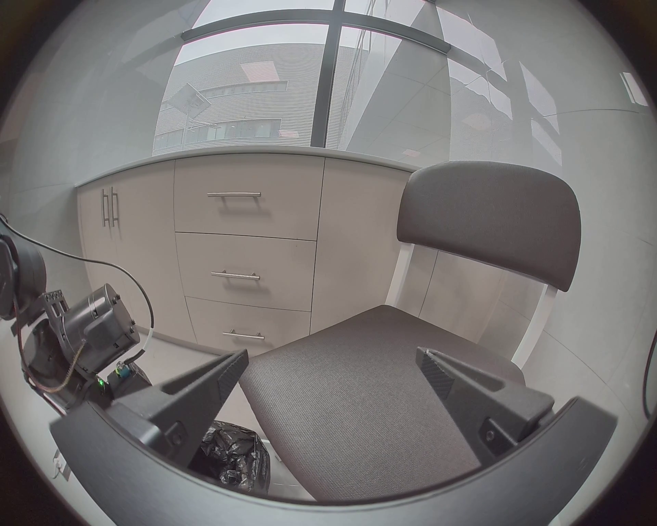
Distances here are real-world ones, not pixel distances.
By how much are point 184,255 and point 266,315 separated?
0.331m

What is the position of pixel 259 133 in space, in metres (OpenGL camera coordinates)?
(-0.363, 0.684, -0.764)

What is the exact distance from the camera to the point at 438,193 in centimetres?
32.6

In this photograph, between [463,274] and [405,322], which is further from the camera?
[463,274]

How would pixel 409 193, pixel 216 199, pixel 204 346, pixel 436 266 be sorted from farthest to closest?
pixel 204 346 > pixel 436 266 > pixel 216 199 > pixel 409 193

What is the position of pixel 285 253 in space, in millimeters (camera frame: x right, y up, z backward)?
(-119, 26, -480)

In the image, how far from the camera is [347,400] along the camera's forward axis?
0.547 feet

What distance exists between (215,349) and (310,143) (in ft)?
3.470

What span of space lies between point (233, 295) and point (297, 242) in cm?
26.9

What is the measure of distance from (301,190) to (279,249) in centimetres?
16.7

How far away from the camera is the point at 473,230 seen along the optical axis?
281mm

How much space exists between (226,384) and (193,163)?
0.571 metres

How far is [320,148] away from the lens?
387 millimetres

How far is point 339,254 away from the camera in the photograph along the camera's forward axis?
489mm

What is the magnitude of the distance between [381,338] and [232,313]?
0.483 m

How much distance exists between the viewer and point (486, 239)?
264mm

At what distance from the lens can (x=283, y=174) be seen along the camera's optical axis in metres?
0.414

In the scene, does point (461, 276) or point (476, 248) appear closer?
point (476, 248)

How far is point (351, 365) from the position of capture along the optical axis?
0.723 ft

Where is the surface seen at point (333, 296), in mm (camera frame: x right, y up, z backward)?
(15, -100, -528)

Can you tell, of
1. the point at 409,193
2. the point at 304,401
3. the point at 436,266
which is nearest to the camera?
the point at 304,401

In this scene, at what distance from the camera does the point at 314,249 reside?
1.575 ft

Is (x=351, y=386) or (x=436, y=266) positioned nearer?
(x=351, y=386)
